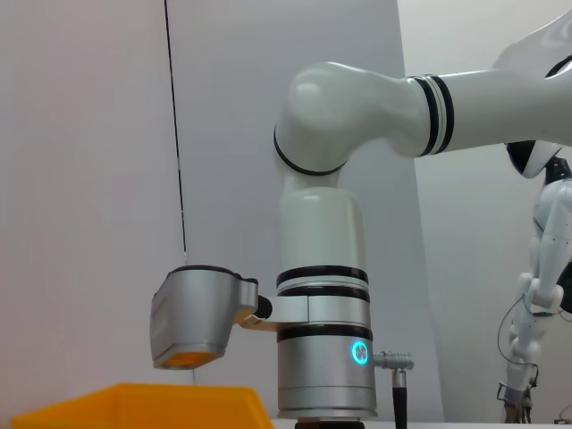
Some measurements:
What is the Euclidean distance between the yellow trash can seen at (143, 407) and the surface at (563, 215) (m)? -> Straight line: 1.600 meters.
What is the Euclidean distance between the surface at (71, 132) and the surface at (443, 17) (m)? -> Straight line: 2.120 meters.
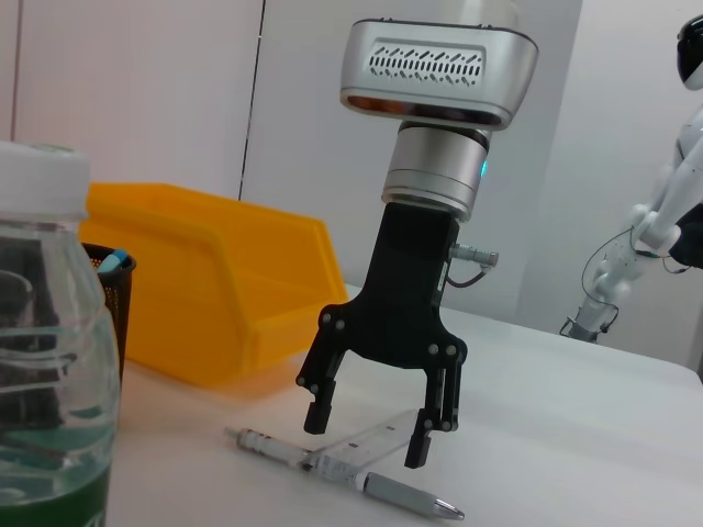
What is the Euclidean distance between the pen seen at (342, 473) and the surface at (623, 323) (m)? -> Straight line: 2.321 meters.
What is the Euclidean distance between the bottle seen at (44, 363) and the surface at (230, 210) (m)? -> Straight line: 0.408 meters.
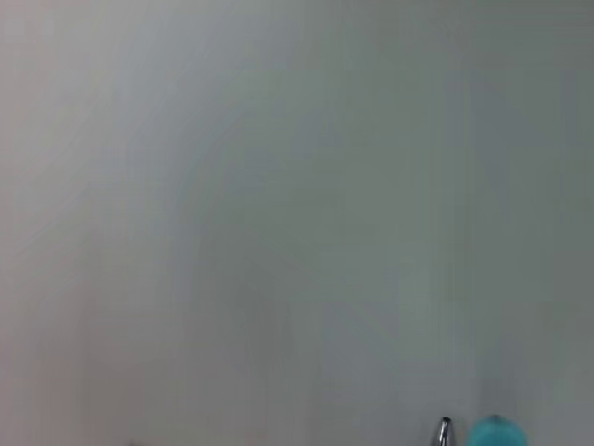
What is the Euclidean distance between the surface at (125, 410) and the surface at (159, 5) (m)? -> Straight line: 0.165 meters.
What is the Euclidean distance between the surface at (50, 281) and the surface at (145, 39) (m)? -> Straight line: 0.109 meters.
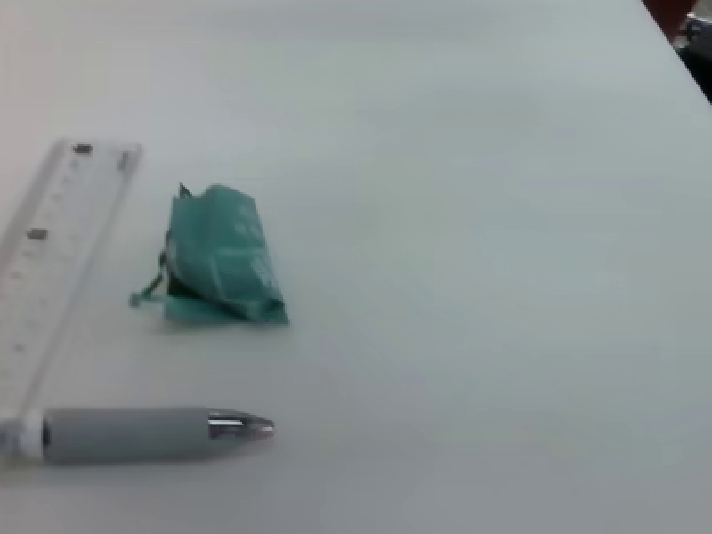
What is the Euclidean distance between the ruler seen at (20, 324) and the surface at (675, 253) (m)? -> Straight line: 0.198 meters.
What is the Euclidean distance between the surface at (410, 45) and the surface at (435, 152) (m)? -> Straight line: 0.070 meters.
